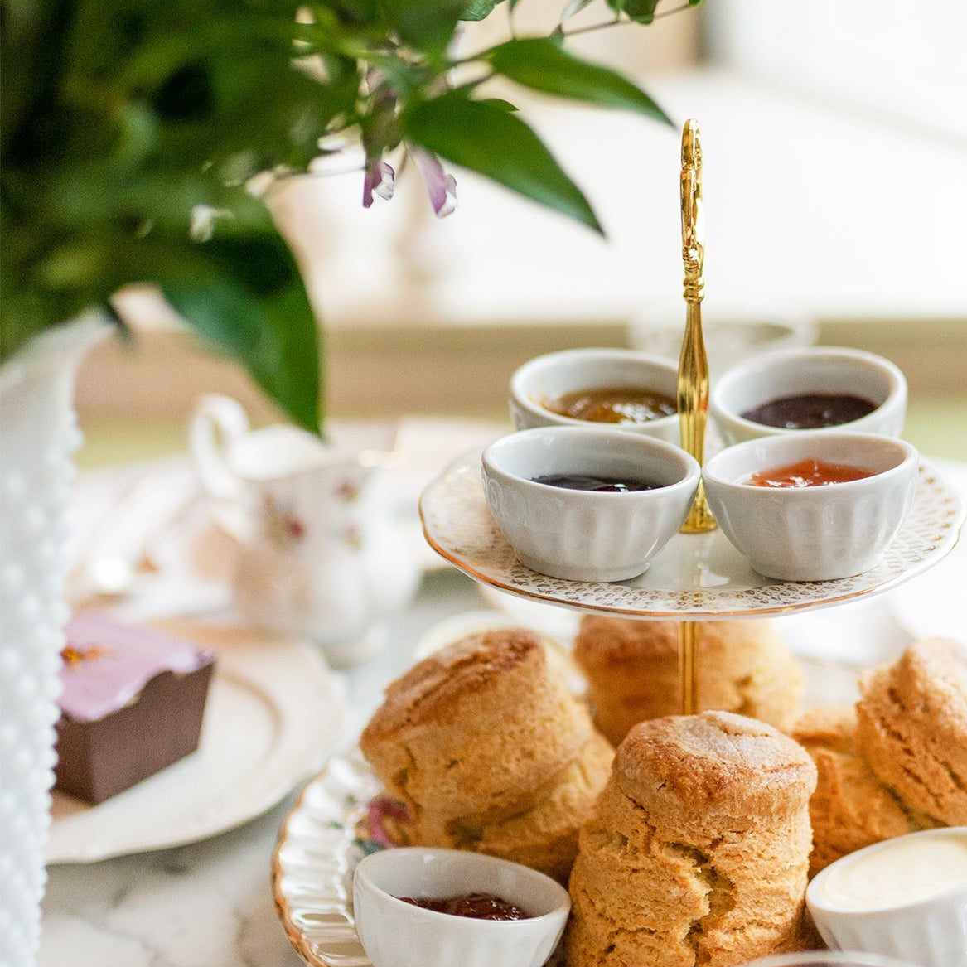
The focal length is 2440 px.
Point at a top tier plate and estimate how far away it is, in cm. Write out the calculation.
Position in the image: (679, 561)
Edges: (428, 539), (939, 561)
Span in pixels = √((939 − 428)² + (561 − 539)²) = 511 px
Physical span ≈ 15.6 cm
Depth = focal length × physical span ÷ span in pixels = 2440 × 15.6 ÷ 511 = 74.5 cm
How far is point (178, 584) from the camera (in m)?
1.069
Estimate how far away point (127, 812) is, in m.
0.858
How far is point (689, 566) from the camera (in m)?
0.752
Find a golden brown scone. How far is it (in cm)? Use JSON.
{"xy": [688, 861], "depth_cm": 73.4}
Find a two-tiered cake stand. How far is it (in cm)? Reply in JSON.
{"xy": [655, 592], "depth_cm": 72.7}
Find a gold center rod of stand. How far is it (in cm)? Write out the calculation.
Position in the image: (693, 380)
Edges: (688, 121), (688, 716)
Span in pixels = 716 − 121 = 595 px
Physical span ≈ 19.0 cm
Depth = focal length × physical span ÷ span in pixels = 2440 × 19.0 ÷ 595 = 77.9 cm
